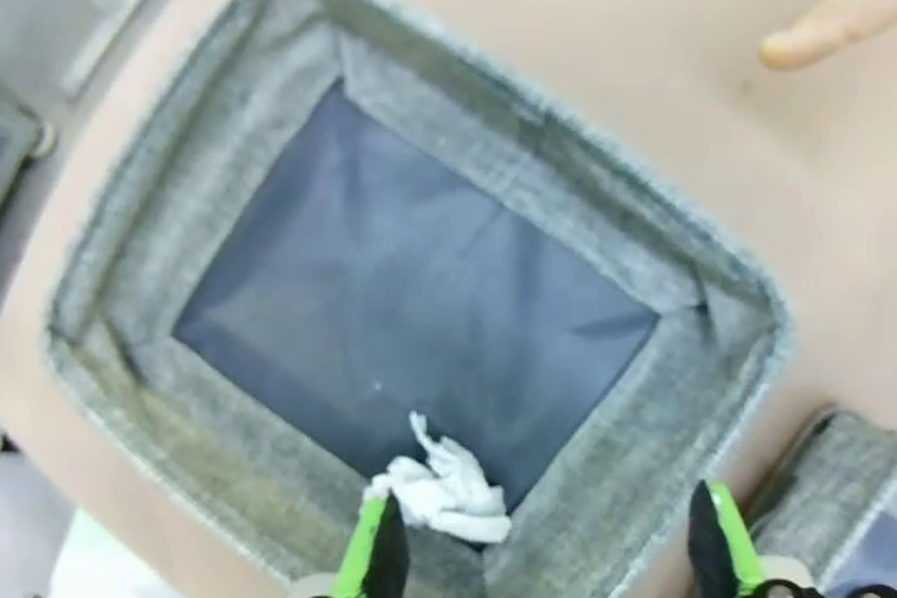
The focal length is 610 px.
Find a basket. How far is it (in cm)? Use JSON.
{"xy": [683, 377], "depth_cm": 29.2}
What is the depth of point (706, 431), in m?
0.244
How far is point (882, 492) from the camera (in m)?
0.221
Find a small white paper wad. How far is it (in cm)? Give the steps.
Location: (444, 490)
Endpoints: (394, 459), (511, 529)
Span in pixels = sqrt((511 - 394)^2 + (529 - 459)^2) = 136 px
Physical span ≈ 6.8 cm
Distance = focal length * physical span / span in pixels = 610 * 6.8 / 136 = 30.5 cm
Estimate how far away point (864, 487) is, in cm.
23.3
